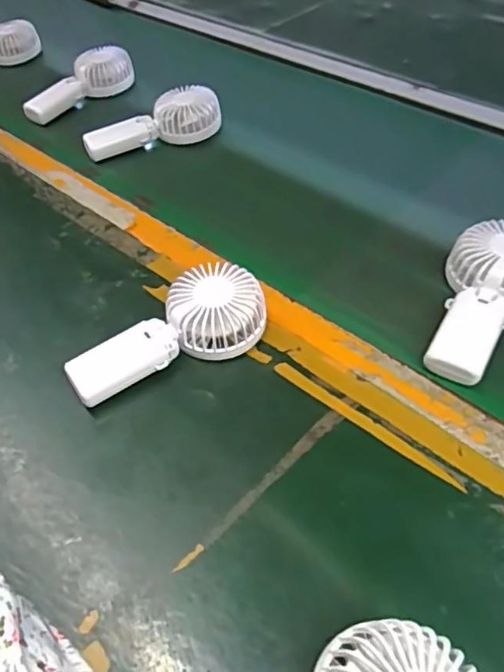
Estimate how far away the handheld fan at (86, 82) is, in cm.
86.8
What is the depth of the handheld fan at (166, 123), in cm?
76.5
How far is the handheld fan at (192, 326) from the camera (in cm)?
49.9
